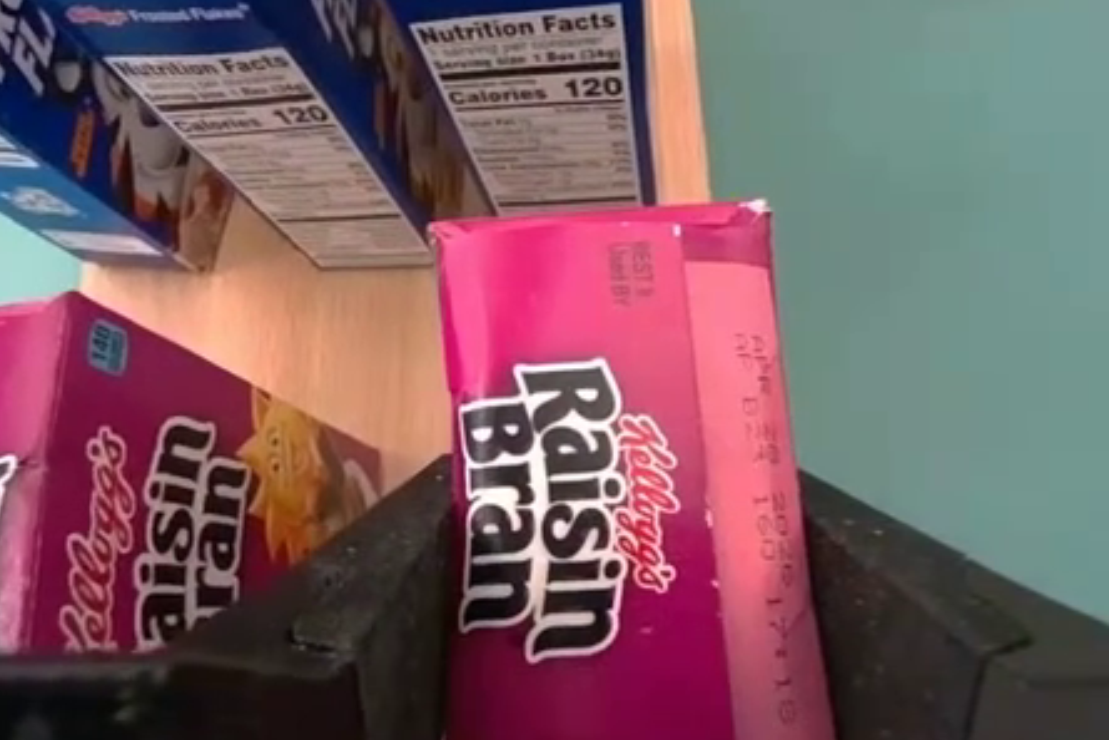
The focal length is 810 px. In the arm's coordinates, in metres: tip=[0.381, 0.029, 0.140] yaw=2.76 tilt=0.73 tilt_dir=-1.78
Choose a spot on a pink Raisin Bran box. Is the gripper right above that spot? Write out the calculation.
Pink Raisin Bran box: at (621, 514)
Going straight down, the gripper lands at: (612, 490)
Offset right in the picture ≈ 0.002 m
Offset up in the picture ≈ -0.007 m
Picture right, in the arm's axes = (cos(yaw), sin(yaw)) = (cos(2.76), sin(2.76)) = (-0.928, 0.372)
Picture up, in the arm's axes = (-sin(yaw), cos(yaw)) = (-0.372, -0.928)
Move = offset right × picture right + offset up × picture up = 0.002 × (-0.928, 0.372) + (-0.007) × (-0.372, -0.928) = (0.001, 0.007) m
Target = tip + move = (0.381, 0.029) + (0.001, 0.007) = (0.382, 0.036) m
Length of the move = √(0.001² + 0.007²) = 0.007 m
Lined up (within 0.02 m)? 0.007 < 0.02, so yes
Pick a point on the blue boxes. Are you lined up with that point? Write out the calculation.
Blue boxes: at (509, 66)
Going straight down, the gripper lands at: (612, 490)
Offset right in the picture ≈ -0.017 m
Offset up in the picture ≈ 0.079 m
Picture right, in the arm's axes = (cos(yaw), sin(yaw)) = (cos(2.76), sin(2.76)) = (-0.928, 0.372)
Picture up, in the arm's axes = (-sin(yaw), cos(yaw)) = (-0.372, -0.928)
Move = offset right × picture right + offset up × picture up = -0.017 × (-0.928, 0.372) + 0.079 × (-0.372, -0.928) = (-0.014, -0.080) m
Target = tip + move = (0.381, 0.029) + (-0.014, -0.080) = (0.367, -0.051) m
Length of the move = √((-0.014)² + (-0.080)²) = 0.081 m
Lined up (within 0.02 m)? 0.081 ≥ 0.02, so no
